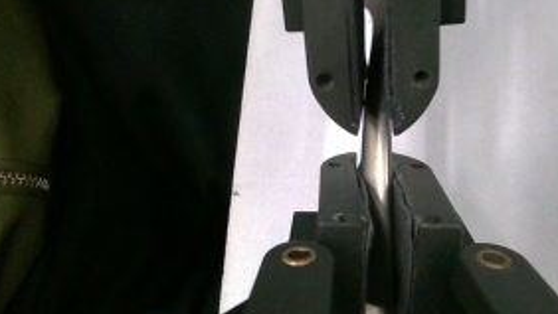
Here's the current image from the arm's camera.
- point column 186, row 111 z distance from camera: 9.3 in
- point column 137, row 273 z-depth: 8.9 in
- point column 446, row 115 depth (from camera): 5.4 in
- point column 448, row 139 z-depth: 5.3 in
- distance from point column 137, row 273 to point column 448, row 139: 6.6 in
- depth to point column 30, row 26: 8.1 in
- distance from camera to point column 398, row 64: 2.6 in
